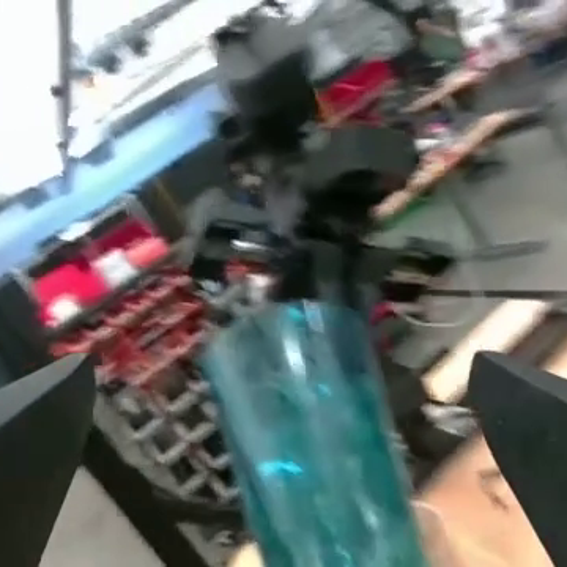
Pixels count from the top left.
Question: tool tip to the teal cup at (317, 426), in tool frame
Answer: 2.7 cm right / 8.0 cm down / 9.2 cm forward

